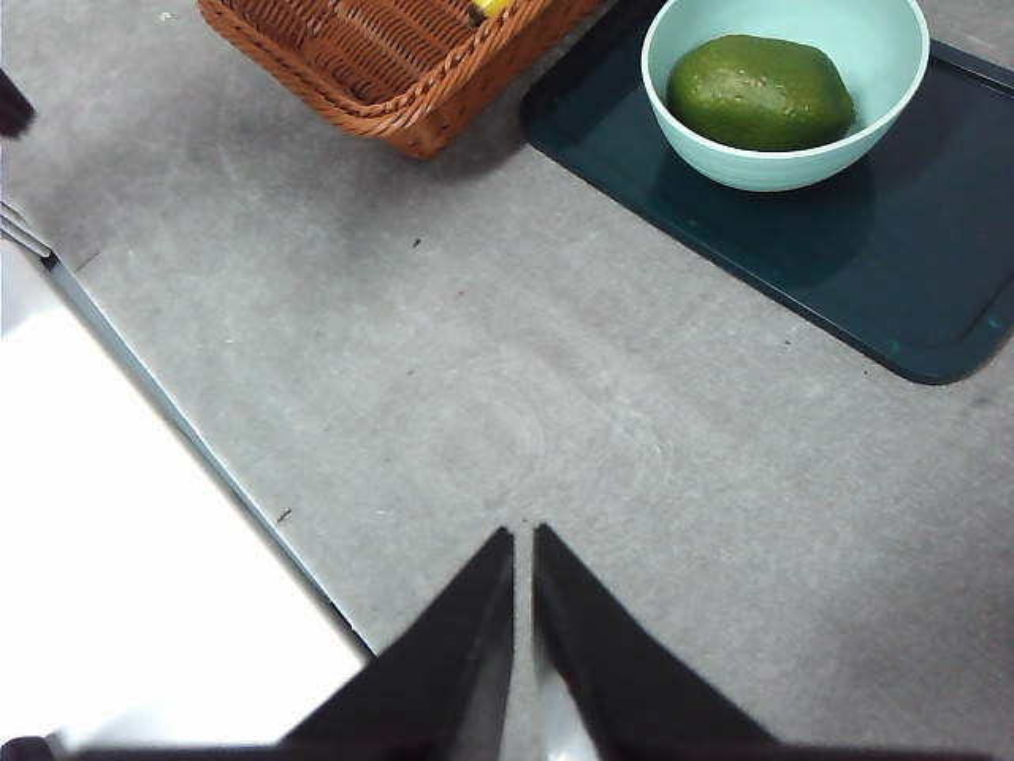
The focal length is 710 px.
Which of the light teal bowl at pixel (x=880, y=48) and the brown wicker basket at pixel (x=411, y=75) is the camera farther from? brown wicker basket
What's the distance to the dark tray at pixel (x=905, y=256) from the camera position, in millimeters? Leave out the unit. 325
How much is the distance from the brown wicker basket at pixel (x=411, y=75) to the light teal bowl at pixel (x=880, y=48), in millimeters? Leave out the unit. 251
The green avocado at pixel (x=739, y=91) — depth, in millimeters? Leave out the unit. 320
